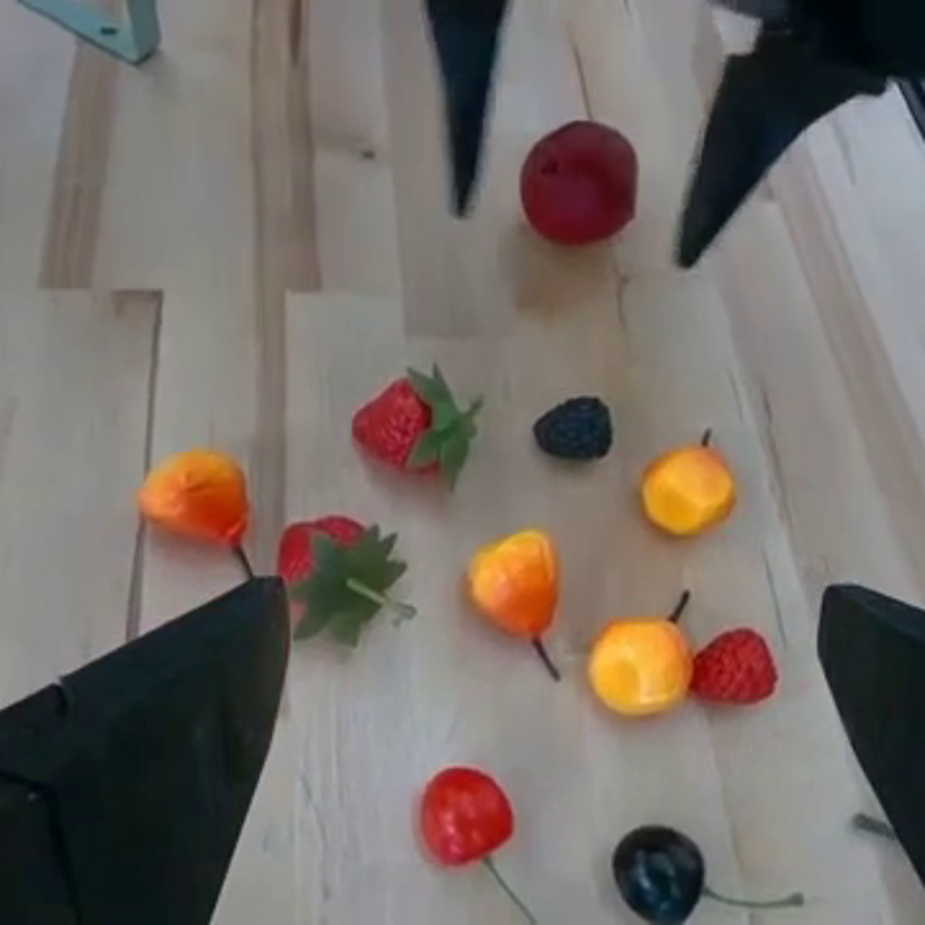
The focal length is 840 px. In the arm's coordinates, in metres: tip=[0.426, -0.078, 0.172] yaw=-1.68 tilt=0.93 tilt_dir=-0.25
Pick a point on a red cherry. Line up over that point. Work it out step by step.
Red cherry: at (463, 815)
Where the gripper would land: (431, 812)
Error right in the image ≈ 0.008 m
Error up in the image ≈ -0.001 m
Image right, in the arm's axes = (cos(yaw), sin(yaw)) = (cos(-1.68), sin(-1.68)) = (-0.109, -0.994)
Image up, in the arm's axes = (-sin(yaw), cos(yaw)) = (0.994, -0.109)
Move = error right × image right + error up × image up = 0.008 × (-0.109, -0.994) + (-0.001) × (0.994, -0.109) = (-0.002, -0.008) m
Goal = tip + move = (0.426, -0.078) + (-0.002, -0.008) = (0.424, -0.086) m
Length of the move = √((-0.002)² + (-0.008)²) = 0.008 m
Lined up before the move (within 0.02 m)? 0.008 < 0.02, so yes
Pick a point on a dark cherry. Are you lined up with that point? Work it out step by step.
Dark cherry: at (653, 869)
Where the gripper would land: (431, 812)
Error right in the image ≈ 0.061 m
Error up in the image ≈ -0.013 m
Image right, in the arm's axes = (cos(yaw), sin(yaw)) = (cos(-1.68), sin(-1.68)) = (-0.109, -0.994)
Image up, in the arm's axes = (-sin(yaw), cos(yaw)) = (0.994, -0.109)
Move = error right × image right + error up × image up = 0.061 × (-0.109, -0.994) + (-0.013) × (0.994, -0.109) = (-0.020, -0.059) m
Goal = tip + move = (0.426, -0.078) + (-0.020, -0.059) = (0.406, -0.137) m
Length of the move = √((-0.020)² + (-0.059)²) = 0.062 m
Lined up (within 0.02 m)? 0.062 ≥ 0.02, so no
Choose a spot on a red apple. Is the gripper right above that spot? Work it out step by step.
Red apple: at (576, 178)
Where the gripper would land: (431, 812)
Error right in the image ≈ 0.043 m
Error up in the image ≈ 0.217 m
Image right, in the arm's axes = (cos(yaw), sin(yaw)) = (cos(-1.68), sin(-1.68)) = (-0.109, -0.994)
Image up, in the arm's axes = (-sin(yaw), cos(yaw)) = (0.994, -0.109)
Move = error right × image right + error up × image up = 0.043 × (-0.109, -0.994) + 0.217 × (0.994, -0.109) = (0.211, -0.066) m
Goal = tip + move = (0.426, -0.078) + (0.211, -0.066) = (0.637, -0.144) m
Length of the move = √(0.211² + (-0.066)²) = 0.221 m
Lined up (within 0.02 m)? 0.221 ≥ 0.02, so no
